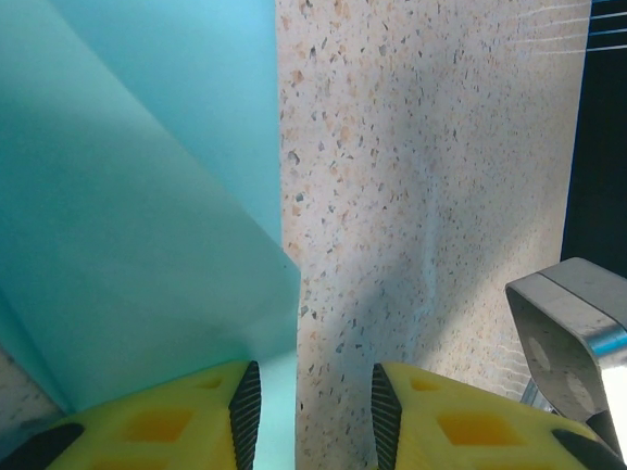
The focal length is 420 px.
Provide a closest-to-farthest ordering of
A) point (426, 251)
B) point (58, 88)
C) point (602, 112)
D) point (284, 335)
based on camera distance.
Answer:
1. point (58, 88)
2. point (284, 335)
3. point (426, 251)
4. point (602, 112)

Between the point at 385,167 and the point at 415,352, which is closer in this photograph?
the point at 385,167

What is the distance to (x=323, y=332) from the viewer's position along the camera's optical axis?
0.419 ft

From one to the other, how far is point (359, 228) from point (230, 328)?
0.057 m

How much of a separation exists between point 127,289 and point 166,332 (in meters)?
0.013

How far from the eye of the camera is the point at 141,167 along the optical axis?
7.2 cm

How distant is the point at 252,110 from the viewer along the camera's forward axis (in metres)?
0.092

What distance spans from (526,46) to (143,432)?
0.299 metres

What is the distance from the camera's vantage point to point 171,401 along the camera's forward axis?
2.80 inches

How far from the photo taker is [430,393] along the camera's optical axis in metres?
0.074

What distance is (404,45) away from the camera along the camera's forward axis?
0.465 ft

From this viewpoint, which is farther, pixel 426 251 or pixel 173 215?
pixel 426 251

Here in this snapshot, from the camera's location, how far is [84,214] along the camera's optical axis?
2.59 inches

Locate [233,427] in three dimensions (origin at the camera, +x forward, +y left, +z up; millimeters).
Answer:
(69, 13, -31)

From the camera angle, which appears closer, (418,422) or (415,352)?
(418,422)

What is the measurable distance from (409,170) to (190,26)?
101 millimetres

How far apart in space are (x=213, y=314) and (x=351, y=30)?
0.085 metres

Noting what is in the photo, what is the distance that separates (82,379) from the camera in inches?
2.76

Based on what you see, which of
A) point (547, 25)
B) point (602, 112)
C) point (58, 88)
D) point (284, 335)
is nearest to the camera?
point (58, 88)

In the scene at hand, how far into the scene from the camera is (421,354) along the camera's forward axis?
19.6 cm

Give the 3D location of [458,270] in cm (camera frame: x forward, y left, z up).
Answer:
(22.0, -7.5, -1.9)

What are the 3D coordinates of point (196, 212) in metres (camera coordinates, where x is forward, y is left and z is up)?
(0.083, 0.023, 0.004)

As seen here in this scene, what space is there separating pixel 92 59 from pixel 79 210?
0.077 feet
